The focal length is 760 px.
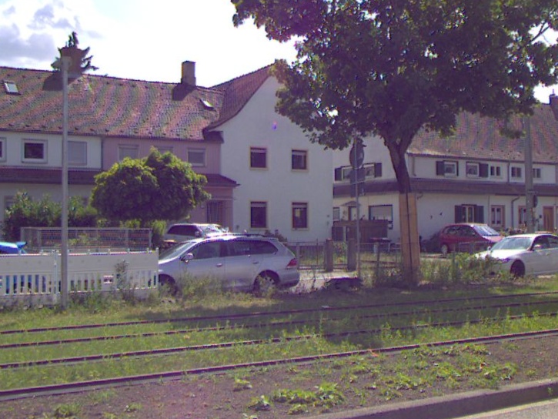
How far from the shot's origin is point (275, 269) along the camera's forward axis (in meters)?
17.6

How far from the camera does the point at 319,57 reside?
20.7 m

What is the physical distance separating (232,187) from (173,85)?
6.64 metres

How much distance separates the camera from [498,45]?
20.9m

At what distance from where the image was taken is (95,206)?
2593 cm

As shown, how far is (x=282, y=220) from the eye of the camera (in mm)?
39153

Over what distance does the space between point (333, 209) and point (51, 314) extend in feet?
125

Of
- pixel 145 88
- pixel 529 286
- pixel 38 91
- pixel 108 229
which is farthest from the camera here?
pixel 145 88

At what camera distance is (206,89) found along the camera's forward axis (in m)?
41.3

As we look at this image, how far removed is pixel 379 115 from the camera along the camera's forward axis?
61.6 ft

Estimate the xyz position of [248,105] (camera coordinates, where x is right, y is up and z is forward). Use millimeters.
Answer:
(-1594, 5027, 38206)

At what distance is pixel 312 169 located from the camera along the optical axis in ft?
132

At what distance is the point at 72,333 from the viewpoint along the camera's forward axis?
1027 centimetres

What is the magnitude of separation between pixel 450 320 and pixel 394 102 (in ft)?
26.0

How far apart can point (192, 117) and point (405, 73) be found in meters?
21.9

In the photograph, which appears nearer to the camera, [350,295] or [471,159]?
[350,295]

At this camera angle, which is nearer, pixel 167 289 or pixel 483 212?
pixel 167 289

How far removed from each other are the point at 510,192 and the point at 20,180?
1201 inches

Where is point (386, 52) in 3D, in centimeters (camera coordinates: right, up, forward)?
(261, 368, 1867)

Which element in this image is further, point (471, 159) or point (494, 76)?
point (471, 159)

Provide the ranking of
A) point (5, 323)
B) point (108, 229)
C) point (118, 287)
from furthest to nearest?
point (108, 229) > point (118, 287) > point (5, 323)

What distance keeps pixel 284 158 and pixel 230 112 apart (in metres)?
3.78

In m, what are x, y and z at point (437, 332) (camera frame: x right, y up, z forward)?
(2.18, -1.62, 10.54)
